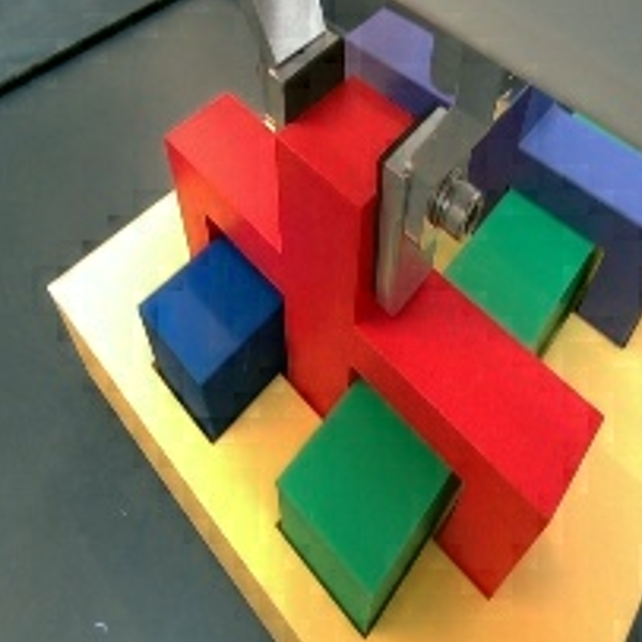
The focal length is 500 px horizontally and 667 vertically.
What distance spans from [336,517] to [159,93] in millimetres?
324

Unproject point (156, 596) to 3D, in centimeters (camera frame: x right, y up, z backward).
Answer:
(-6.9, -8.7, -20.4)

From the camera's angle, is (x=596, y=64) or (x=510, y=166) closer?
(x=596, y=64)

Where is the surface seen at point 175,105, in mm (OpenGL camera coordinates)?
(-109, 121, -373)

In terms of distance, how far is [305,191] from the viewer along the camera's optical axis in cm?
12.7

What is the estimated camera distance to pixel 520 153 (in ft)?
0.646

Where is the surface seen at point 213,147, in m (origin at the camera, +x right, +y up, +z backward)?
(-0.037, 0.045, -0.174)

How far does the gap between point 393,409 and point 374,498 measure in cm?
2.3

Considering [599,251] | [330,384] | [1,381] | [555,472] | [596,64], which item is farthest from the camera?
[1,381]

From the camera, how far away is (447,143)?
10.7 centimetres

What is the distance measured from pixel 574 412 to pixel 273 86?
0.323 ft

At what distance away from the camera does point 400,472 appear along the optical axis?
143 millimetres

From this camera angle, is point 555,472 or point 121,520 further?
point 121,520

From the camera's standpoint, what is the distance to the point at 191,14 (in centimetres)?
44.0

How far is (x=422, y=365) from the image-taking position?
132 millimetres

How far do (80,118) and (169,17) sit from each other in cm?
12.1

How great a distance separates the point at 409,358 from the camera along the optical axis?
0.133 metres

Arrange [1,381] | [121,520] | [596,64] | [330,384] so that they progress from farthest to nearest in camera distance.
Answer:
1. [1,381]
2. [121,520]
3. [330,384]
4. [596,64]

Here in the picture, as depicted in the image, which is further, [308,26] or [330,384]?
[330,384]

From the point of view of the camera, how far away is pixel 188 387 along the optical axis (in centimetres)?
16.8

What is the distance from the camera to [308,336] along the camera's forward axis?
0.163 m

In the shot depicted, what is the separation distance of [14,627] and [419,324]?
189 millimetres
